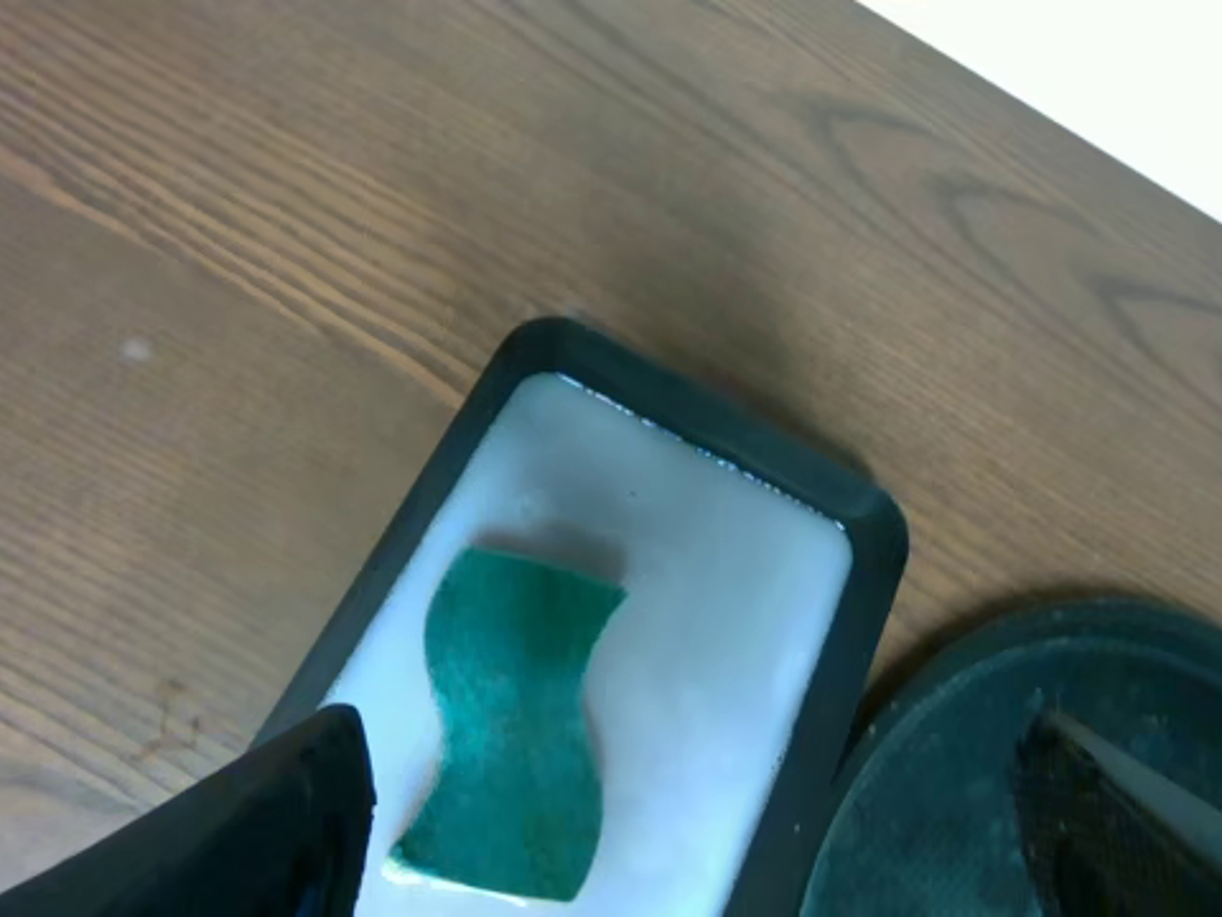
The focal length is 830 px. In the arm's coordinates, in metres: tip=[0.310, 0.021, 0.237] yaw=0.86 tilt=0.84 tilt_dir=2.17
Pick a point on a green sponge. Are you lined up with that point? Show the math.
Green sponge: pixel (510, 818)
Going straight down, the gripper lands at: (512, 755)
Offset right in the picture ≈ 0.001 m
Offset up in the picture ≈ -0.020 m
Picture right, in the arm's axes = (cos(yaw), sin(yaw)) = (cos(0.86), sin(0.86)) = (0.652, 0.758)
Picture up, in the arm's axes = (-sin(yaw), cos(yaw)) = (-0.758, 0.652)
Move = offset right · picture right + offset up · picture up = 0.001 · (0.652, 0.758) + (-0.020) · (-0.758, 0.652) = (0.016, -0.012) m
New position = tip + move = (0.310, 0.021) + (0.016, -0.012) = (0.326, 0.009) m
Distance to move = √(0.016² + (-0.012)²) = 0.02000 m
Lined up (within 0.02 m)? 0.02000 ≥ 0.02, so no
